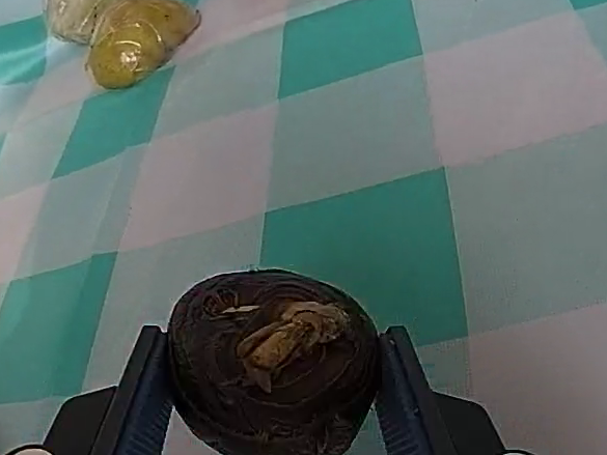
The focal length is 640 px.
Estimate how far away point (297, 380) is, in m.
0.11
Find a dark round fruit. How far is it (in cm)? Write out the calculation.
Location: (271, 350)
Edge pixels: (171, 368), (378, 368)
Span in pixels = 378 - 171 = 207 px
Real span: about 3.8 cm
Distance = focal length * real span / span in pixels = 640 * 3.8 / 207 = 11.7 cm
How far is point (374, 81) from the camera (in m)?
0.22
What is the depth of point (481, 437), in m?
0.09
